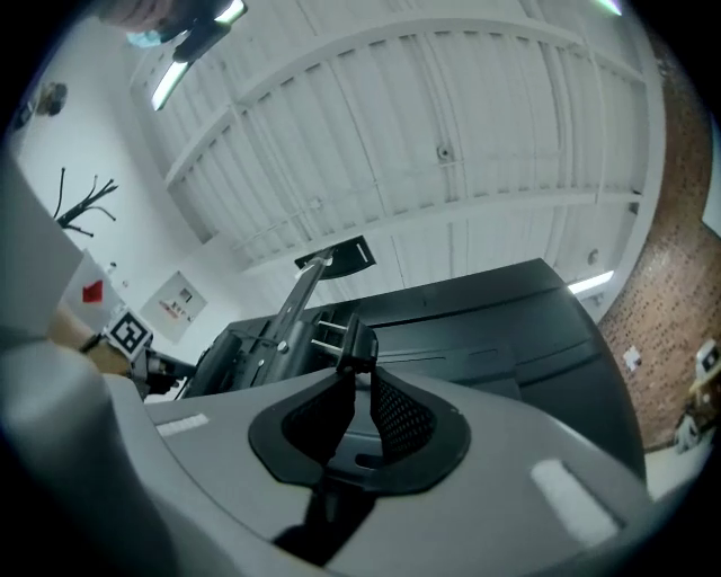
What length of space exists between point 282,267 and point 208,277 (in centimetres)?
88.3

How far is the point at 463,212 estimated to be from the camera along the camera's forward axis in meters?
1.184

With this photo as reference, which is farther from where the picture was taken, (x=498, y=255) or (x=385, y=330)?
(x=498, y=255)

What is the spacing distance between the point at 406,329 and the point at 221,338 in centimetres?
35.8

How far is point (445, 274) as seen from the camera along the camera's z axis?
5.989ft

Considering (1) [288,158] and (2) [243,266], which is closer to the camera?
(1) [288,158]

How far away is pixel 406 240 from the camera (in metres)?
1.620

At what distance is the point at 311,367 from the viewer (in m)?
0.178

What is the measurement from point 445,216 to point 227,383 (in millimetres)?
1538

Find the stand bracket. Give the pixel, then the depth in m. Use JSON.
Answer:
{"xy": [282, 327], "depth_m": 0.291}

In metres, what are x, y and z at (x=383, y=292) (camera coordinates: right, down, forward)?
(0.262, 0.098, 2.106)

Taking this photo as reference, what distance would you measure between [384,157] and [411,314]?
1.361 metres

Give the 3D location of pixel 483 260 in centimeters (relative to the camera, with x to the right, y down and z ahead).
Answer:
(132.9, -26.0, 162.7)

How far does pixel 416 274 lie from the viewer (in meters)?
1.875

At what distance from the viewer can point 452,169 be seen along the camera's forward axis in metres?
1.135

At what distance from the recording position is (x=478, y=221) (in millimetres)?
1373

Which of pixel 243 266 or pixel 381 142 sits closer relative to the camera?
pixel 381 142

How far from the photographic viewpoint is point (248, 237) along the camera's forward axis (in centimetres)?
178.9
